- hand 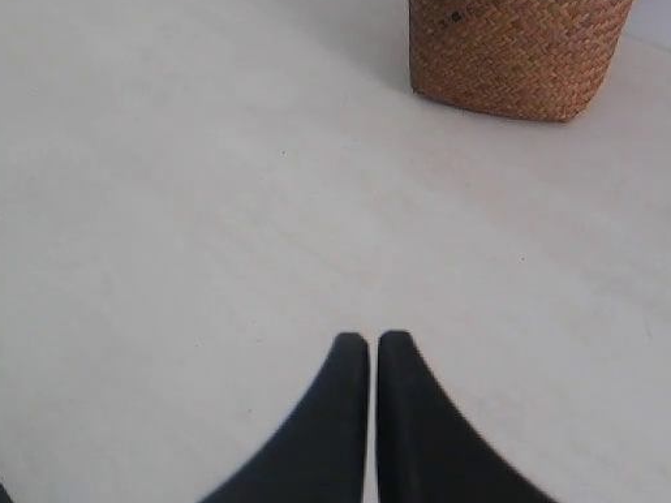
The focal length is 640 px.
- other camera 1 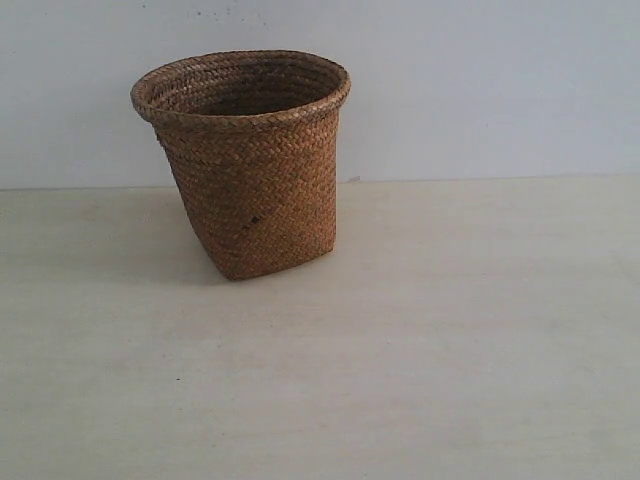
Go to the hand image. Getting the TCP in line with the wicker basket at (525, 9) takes 4.6 inches to the right and 1.6 inches up.
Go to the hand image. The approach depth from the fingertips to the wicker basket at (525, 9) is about 16.1 inches.
